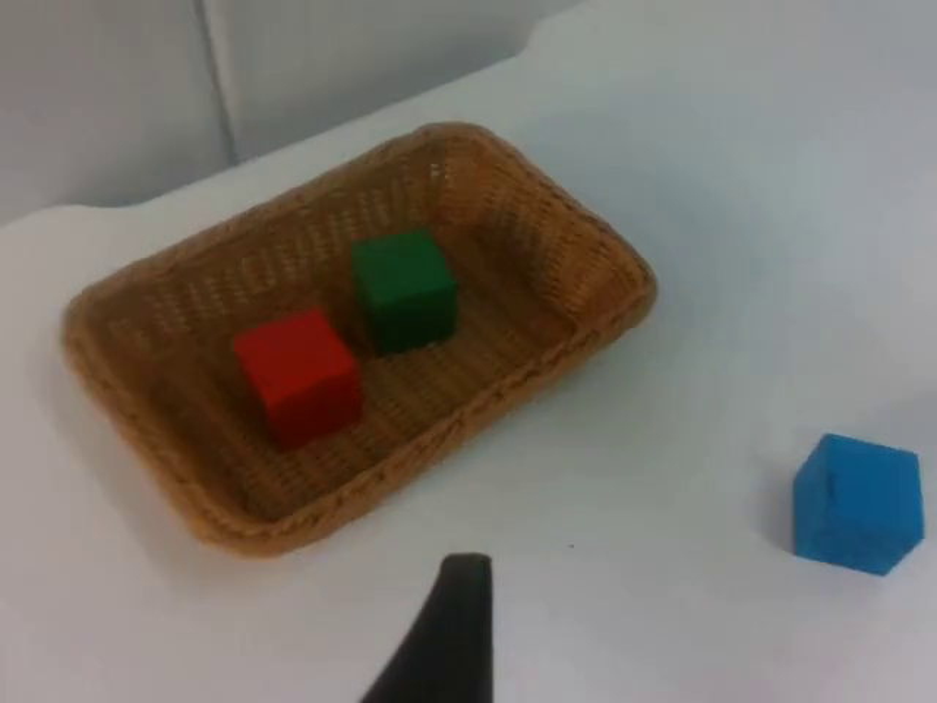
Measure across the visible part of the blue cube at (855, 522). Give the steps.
Physical size ≈ 6.6 cm
Opposite edges: (846, 566), (874, 444)
Size in the image = √((874 − 846)² + (566 − 444)²) = 125 px
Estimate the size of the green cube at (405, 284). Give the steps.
Physical size ≈ 6.6 cm
Opposite edges: (396, 235), (418, 346)
Size in the image = √((418 − 396)² + (346 − 235)²) = 113 px
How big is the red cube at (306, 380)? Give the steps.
Physical size ≈ 6.7 cm
Opposite edges: (278, 320), (331, 432)
Size in the image = √((331 − 278)² + (432 − 320)²) = 124 px
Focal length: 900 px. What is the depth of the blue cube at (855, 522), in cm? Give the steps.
Distance from the camera = focal length × physical size / size in the image = 900 × 6.6 / 125 = 47.5 cm
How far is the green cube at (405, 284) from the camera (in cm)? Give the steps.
Distance from the camera = focal length × physical size / size in the image = 900 × 6.6 / 113 = 52.6 cm
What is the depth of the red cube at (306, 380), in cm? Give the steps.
Distance from the camera = focal length × physical size / size in the image = 900 × 6.7 / 124 = 48.6 cm
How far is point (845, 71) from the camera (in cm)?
76.0
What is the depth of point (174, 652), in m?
0.436
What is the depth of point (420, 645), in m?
0.088
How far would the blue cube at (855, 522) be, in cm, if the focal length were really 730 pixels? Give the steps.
Distance from the camera = focal length × physical size / size in the image = 730 × 6.6 / 125 = 38.5 cm
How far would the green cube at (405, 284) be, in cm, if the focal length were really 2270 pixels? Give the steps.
Distance from the camera = focal length × physical size / size in the image = 2270 × 6.6 / 113 = 132.6 cm
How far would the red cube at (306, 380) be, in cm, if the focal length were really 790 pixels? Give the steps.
Distance from the camera = focal length × physical size / size in the image = 790 × 6.7 / 124 = 42.7 cm
